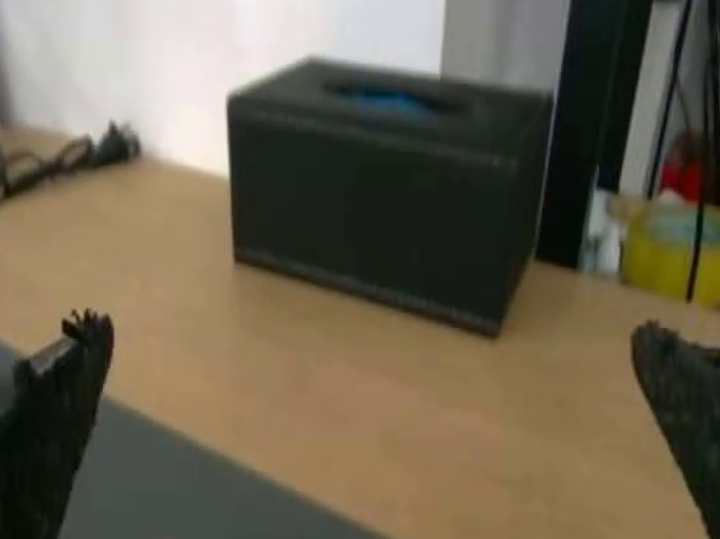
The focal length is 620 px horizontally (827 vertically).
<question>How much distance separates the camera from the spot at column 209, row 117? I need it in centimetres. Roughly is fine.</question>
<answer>61</answer>
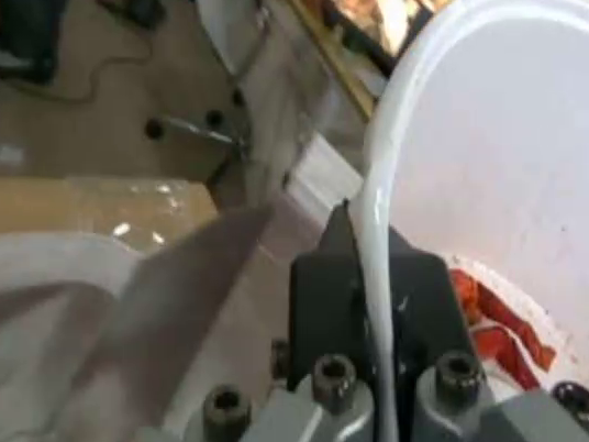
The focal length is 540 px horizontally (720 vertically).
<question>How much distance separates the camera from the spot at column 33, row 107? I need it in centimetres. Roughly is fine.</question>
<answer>199</answer>
